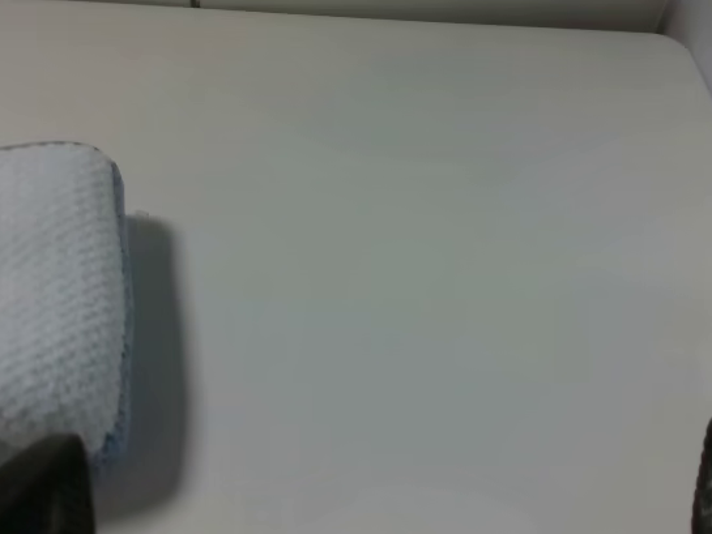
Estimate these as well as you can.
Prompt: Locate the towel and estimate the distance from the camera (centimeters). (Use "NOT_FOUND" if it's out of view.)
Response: (32, 291), 38.7 centimeters

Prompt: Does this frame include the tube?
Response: No

